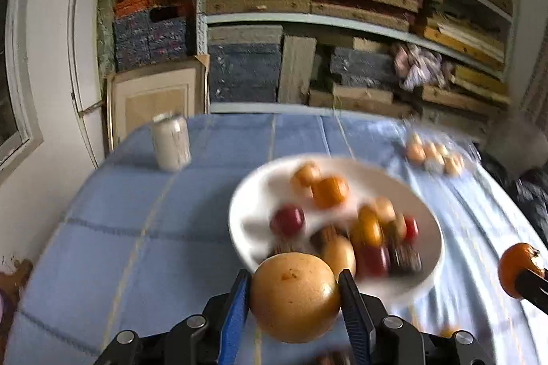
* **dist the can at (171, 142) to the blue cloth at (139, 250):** 0.184 m
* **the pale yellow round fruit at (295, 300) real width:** 0.041 m
